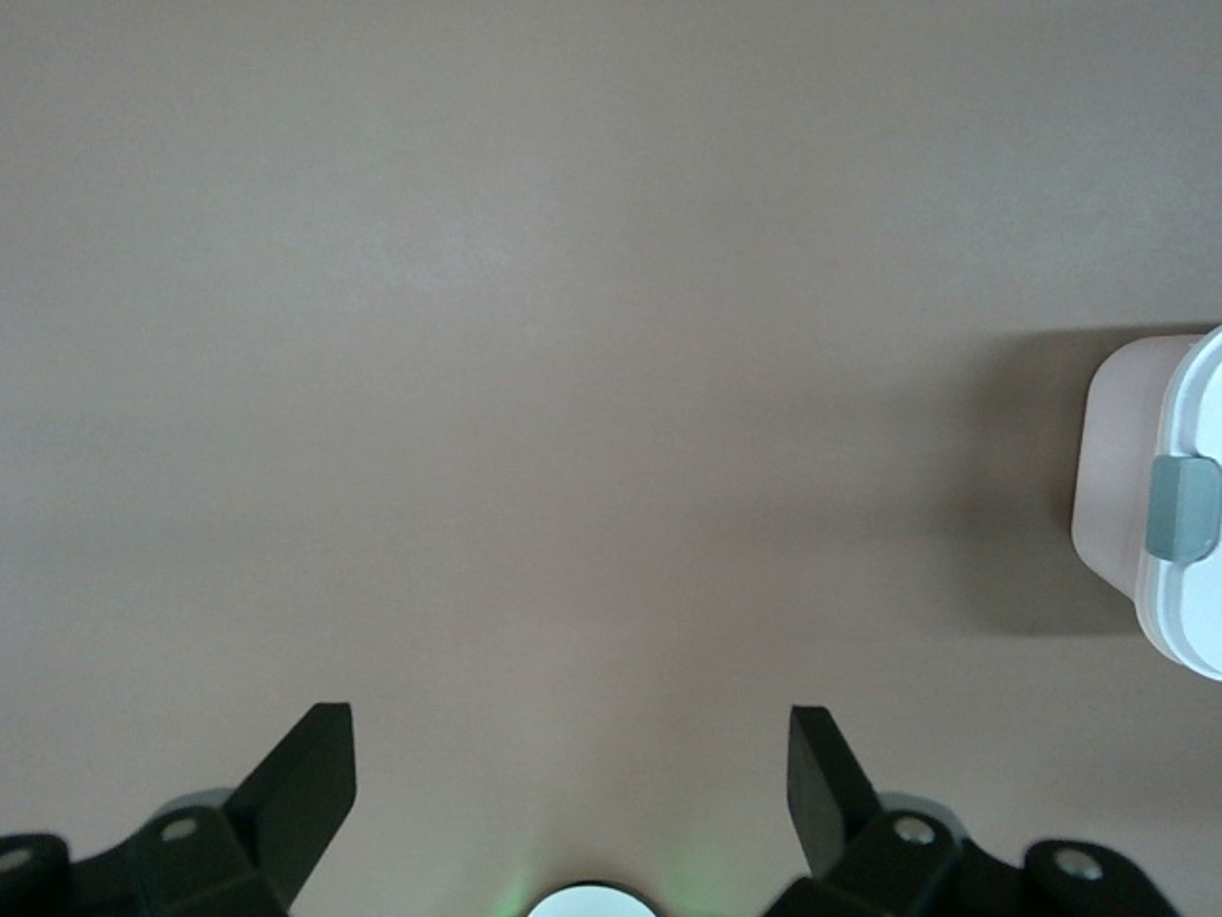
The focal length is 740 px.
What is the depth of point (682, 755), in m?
0.667
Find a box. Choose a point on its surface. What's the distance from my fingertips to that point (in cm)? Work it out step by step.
Where the fingertips would meet: at (570, 746), depth ≈ 16.4 cm
Box: at (1156, 505), depth ≈ 45.3 cm
Ahead = object depth − fingertip depth = 45.3 − 16.4 = 28.9 cm
Right of the fingertips ≈ 34.4 cm
Down from the fingertips ≈ -3.8 cm
Distance = √(ahead² + right² + down²) = √(28.9² + 34.4² + (-3.8)²) = 45.1 cm
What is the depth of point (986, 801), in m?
0.661
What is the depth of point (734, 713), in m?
0.656
